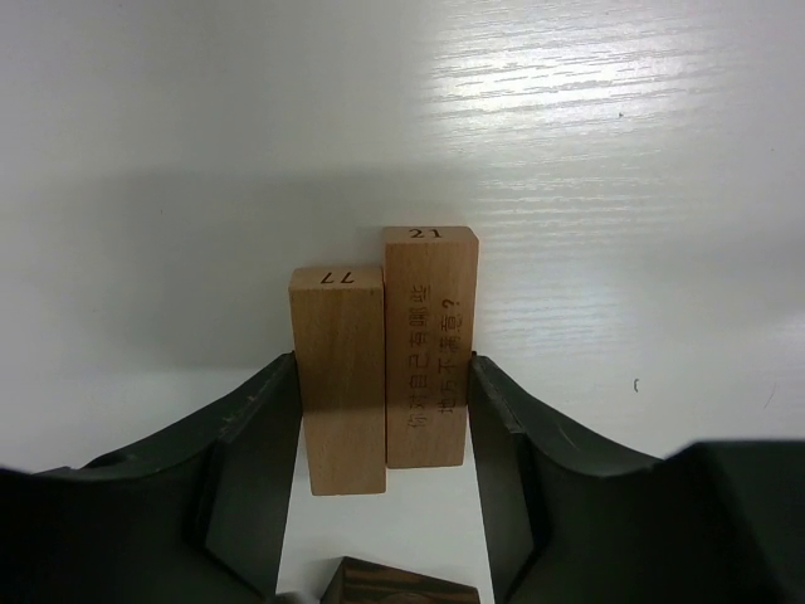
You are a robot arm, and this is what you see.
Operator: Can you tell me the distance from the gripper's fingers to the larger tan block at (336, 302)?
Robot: Around 3.0 cm, I'd say.
